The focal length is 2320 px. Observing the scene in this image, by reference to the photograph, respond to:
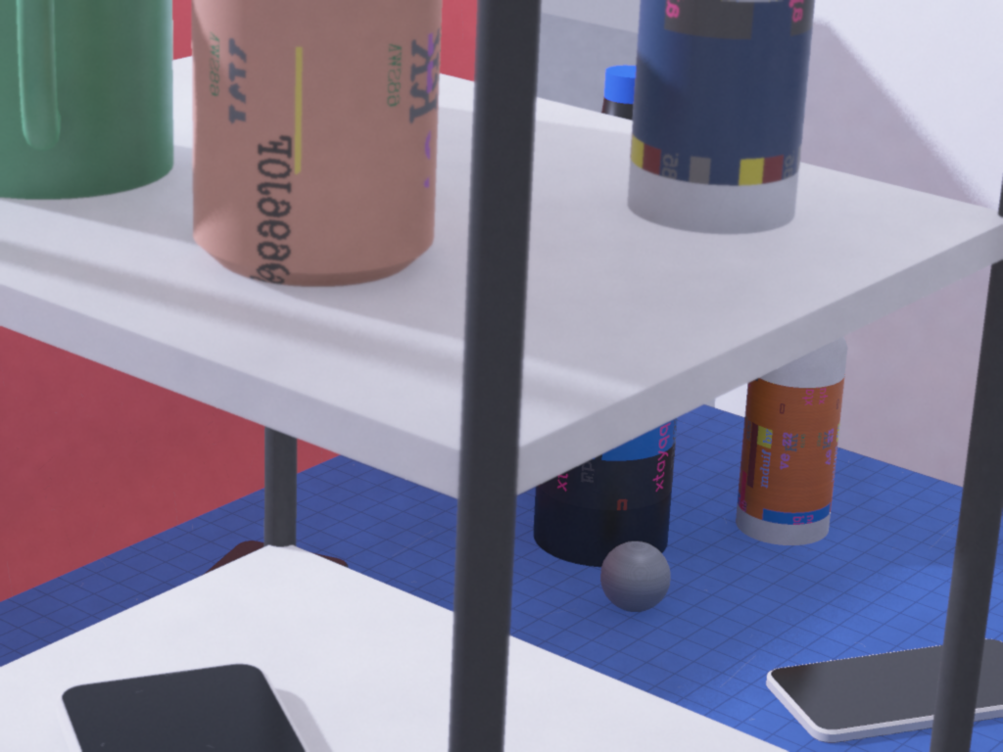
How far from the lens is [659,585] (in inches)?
55.07

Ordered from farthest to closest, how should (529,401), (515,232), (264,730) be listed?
(264,730) > (529,401) > (515,232)

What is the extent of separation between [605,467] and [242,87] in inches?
33.96

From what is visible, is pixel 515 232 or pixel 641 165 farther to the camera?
pixel 641 165

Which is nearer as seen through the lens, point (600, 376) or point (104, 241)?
point (600, 376)

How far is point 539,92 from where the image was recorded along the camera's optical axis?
6.200 meters

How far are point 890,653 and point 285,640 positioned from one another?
0.571 meters

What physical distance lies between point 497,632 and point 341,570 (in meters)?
0.420

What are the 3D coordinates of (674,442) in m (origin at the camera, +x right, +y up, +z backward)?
(0.110, -0.042, -1.476)

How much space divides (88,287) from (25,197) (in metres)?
0.080

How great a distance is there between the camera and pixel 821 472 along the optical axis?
1.502 m

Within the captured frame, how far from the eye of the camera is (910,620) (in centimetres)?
142.4

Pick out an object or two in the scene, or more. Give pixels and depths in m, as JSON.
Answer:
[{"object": "ball", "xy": [635, 577], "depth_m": 1.394}]

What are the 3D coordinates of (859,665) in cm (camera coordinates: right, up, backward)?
(20.8, -16.8, -135.0)

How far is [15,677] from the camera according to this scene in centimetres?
85.6

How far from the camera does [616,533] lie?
4.807 ft

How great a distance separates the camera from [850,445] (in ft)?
6.453

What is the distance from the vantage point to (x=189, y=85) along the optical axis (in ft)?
2.683
